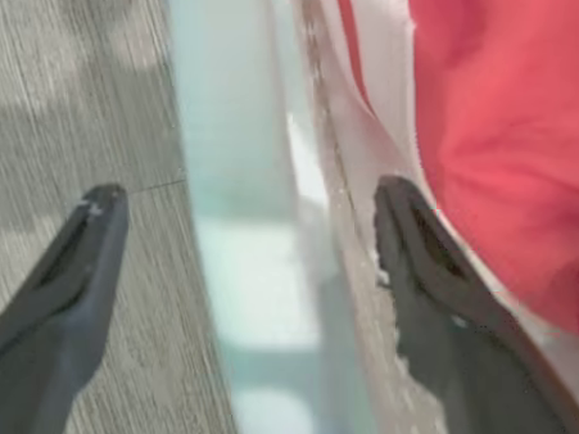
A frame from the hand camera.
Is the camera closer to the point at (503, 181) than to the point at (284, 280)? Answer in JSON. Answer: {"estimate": false}
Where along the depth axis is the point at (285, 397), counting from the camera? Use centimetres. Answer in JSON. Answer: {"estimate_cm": 8}
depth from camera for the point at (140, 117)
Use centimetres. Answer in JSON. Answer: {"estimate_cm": 23}
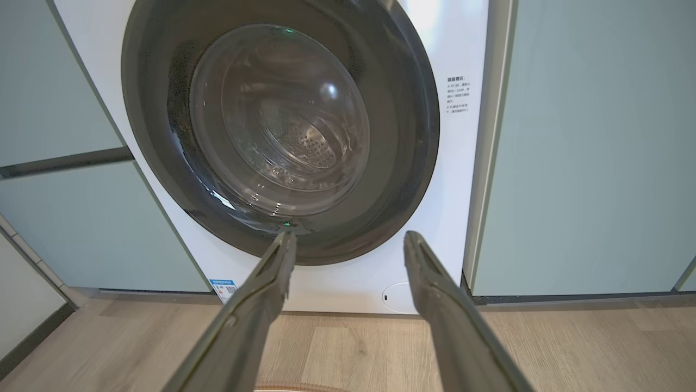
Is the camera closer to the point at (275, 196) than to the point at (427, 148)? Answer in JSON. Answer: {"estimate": false}
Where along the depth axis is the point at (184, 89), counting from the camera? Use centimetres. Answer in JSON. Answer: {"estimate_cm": 42}
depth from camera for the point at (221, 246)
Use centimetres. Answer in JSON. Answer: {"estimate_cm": 60}
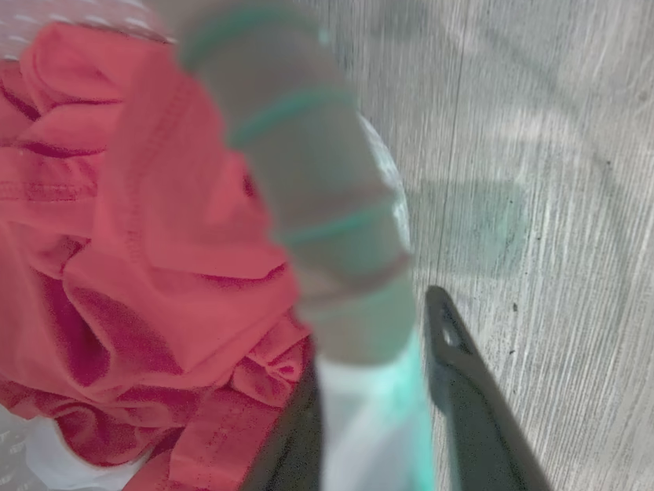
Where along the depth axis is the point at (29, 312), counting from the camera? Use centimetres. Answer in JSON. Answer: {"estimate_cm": 17}
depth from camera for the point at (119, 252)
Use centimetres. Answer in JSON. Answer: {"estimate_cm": 15}
